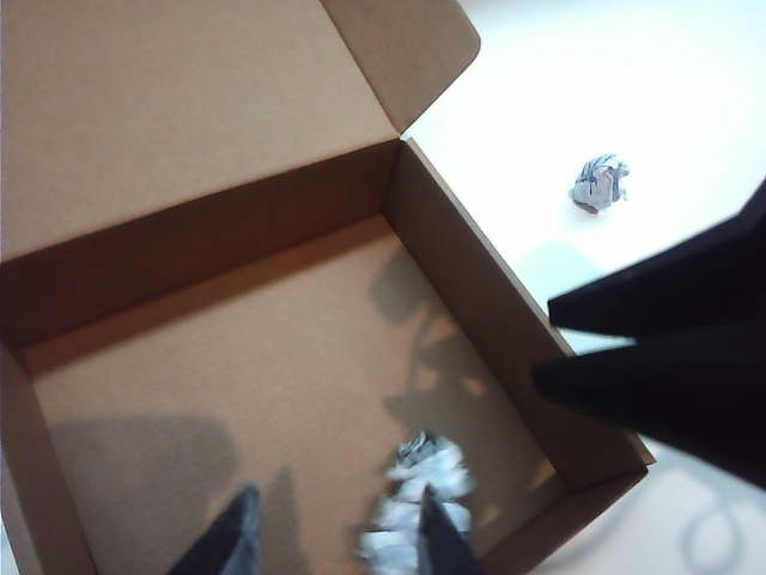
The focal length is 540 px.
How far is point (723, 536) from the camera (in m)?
0.275
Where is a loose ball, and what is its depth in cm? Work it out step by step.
Pixel: (599, 182)
Endpoints: (584, 167), (617, 200)
Size in the image = sqrt((617 - 584)^2 + (200 - 167)^2) = 47 px
Physical size ≈ 3.1 cm
Distance from the camera = focal length * physical size / size in the image = 540 * 3.1 / 47 = 35.6 cm
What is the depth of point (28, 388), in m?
0.232
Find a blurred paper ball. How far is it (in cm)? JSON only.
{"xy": [407, 504], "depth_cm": 24.1}
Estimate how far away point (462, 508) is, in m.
0.251
